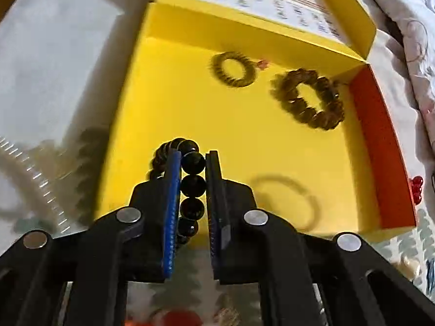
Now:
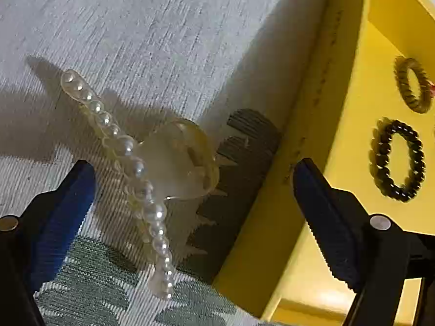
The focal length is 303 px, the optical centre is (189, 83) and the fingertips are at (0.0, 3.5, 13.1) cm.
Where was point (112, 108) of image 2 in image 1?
[22, 150]
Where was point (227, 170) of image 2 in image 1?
[86, 163]
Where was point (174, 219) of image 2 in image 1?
[65, 198]
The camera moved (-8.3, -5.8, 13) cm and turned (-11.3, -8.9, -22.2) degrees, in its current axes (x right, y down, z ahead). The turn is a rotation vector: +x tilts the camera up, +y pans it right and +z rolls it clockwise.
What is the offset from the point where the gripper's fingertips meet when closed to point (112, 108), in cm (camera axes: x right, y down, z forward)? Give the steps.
Match in image 1: (22, 150)
Lens distortion: noticeable, but triangulation still works here
With the camera's turn undone = (22, 150) rotated by (11.3, 8.9, 22.2) degrees = (78, 34)
Disparity in y = 34 - 108 = -74 px
Pixels from centre = 34 - 83 = -49 px
Depth = (focal length * move down - pixels from centre * move ahead) / disparity = (303 * (-5.8) - (-49) * 13) / (-74) = (-1757.4 - (-637)) / (-74) = -1120.4 / (-74) = 15.1 cm
Right of the camera = (x - centre x) * depth / focal length = (112 - 189) * 15.1 / 303 = -3.8 cm
Down from the camera = (y - centre y) * depth / focal length = (108 - 83) * 15.1 / 303 = 1.2 cm
From the fingertips = (right, down, depth) - fingertips = (-3.8, 1.2, 15.1) - (0.0, 3.5, 13.1) = (-3.8, -2.3, 2.0) cm
Would the fingertips close on that exact spot? no
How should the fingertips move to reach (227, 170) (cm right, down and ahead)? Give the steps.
Match in image 1: (86, 163)
Lens distortion: small
With the camera's turn undone = (86, 163) rotated by (11.3, 8.9, 22.2) degrees = (127, 68)
Disparity in y = 68 - 170 = -102 px
Pixels from centre = 68 - 83 = -15 px
Depth = (focal length * move down - pixels from centre * move ahead) / disparity = (303 * (-5.8) - (-15) * 13) / (-102) = (-1757.4 - (-195)) / (-102) = -1562.4 / (-102) = 15.3 cm
Right of the camera ≈ 2.0 cm
Down from the camera ≈ 4.6 cm
From the fingertips = (right, down, depth) - fingertips = (2.0, 4.6, 15.3) - (0.0, 3.5, 13.1) = (2.0, 1.1, 2.2) cm
Would the fingertips close on that exact spot? no
